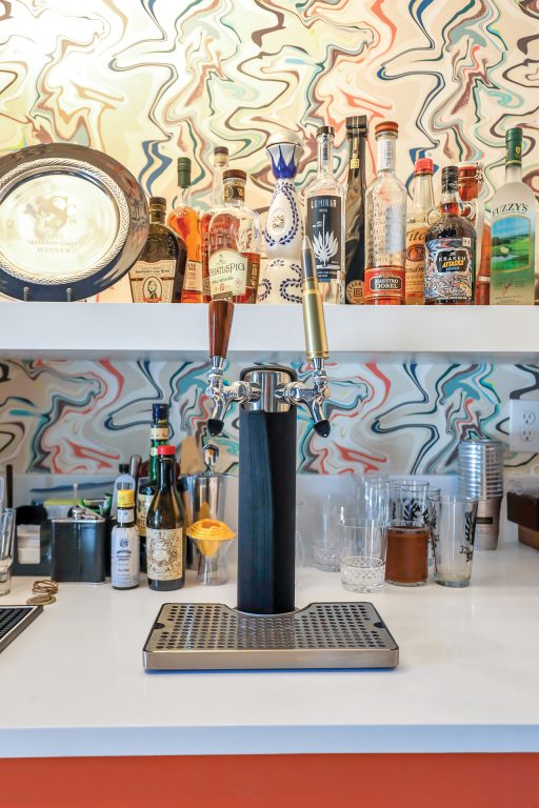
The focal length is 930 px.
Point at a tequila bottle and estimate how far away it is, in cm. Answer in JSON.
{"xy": [384, 226], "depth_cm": 150.8}
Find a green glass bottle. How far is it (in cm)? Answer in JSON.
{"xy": [152, 473], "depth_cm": 153.0}
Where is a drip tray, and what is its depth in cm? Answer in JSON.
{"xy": [270, 638], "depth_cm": 120.2}
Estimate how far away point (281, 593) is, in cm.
128.3
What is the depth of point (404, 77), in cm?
174.1
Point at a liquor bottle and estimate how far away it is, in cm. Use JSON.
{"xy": [356, 209], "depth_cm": 161.8}
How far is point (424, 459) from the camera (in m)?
1.735
